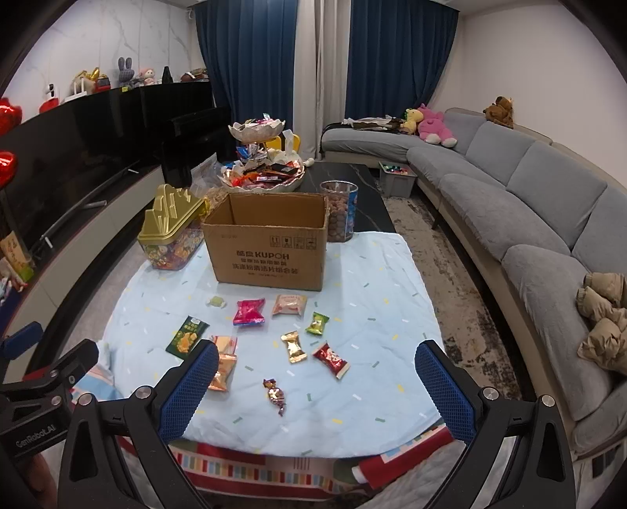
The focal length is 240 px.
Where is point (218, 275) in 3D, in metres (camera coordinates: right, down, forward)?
(-0.215, 0.013, 0.494)

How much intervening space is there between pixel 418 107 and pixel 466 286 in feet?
7.587

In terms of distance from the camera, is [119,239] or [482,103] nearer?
[119,239]

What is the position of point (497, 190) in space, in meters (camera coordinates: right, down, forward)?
(1.078, -0.474, 1.088)

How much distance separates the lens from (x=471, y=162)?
1.615 m

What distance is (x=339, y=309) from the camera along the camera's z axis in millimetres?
463

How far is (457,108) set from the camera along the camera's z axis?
6.633 ft

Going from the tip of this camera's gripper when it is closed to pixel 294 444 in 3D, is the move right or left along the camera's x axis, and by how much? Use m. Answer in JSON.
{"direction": "left", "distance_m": 0.033}

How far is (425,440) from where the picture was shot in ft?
0.840

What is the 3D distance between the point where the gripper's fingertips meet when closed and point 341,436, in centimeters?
25.2

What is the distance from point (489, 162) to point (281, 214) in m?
1.818

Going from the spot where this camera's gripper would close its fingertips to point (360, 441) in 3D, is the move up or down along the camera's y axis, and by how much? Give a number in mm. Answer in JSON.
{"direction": "down", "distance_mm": 205}

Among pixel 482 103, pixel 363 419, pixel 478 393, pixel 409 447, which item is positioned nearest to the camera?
pixel 478 393

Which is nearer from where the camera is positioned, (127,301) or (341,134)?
(127,301)

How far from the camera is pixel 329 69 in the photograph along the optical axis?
78.60 inches

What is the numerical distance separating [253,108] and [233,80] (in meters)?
0.458

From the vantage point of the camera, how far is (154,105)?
4.286ft

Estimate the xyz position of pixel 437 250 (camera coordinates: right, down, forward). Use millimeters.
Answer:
(708, -112, 1304)

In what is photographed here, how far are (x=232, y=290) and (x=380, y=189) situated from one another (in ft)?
5.594

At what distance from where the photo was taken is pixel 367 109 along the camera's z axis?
2304 millimetres

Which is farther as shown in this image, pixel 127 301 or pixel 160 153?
pixel 160 153

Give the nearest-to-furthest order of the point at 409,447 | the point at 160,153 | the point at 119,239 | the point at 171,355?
1. the point at 409,447
2. the point at 171,355
3. the point at 119,239
4. the point at 160,153

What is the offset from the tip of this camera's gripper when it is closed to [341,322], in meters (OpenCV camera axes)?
(0.043, 0.061, 0.311)

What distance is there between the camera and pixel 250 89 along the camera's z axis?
2.098m

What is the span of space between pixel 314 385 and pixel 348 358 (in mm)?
76

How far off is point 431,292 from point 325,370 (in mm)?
861

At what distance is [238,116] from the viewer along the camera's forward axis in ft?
7.526
